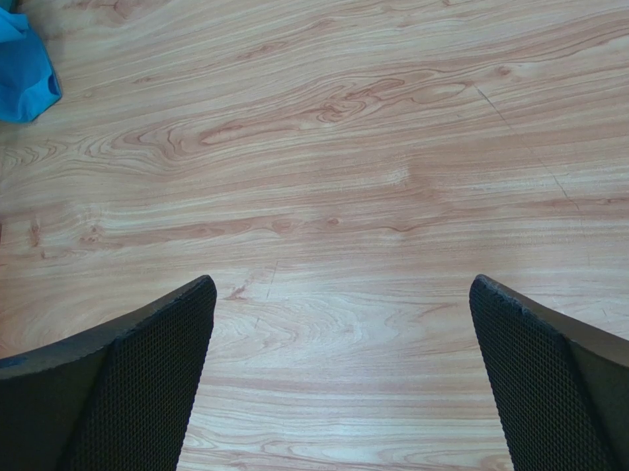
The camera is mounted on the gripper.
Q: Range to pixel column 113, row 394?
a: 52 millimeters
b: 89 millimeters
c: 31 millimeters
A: b
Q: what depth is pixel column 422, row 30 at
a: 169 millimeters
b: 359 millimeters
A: b
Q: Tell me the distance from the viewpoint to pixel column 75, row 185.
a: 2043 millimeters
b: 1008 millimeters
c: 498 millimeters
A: c
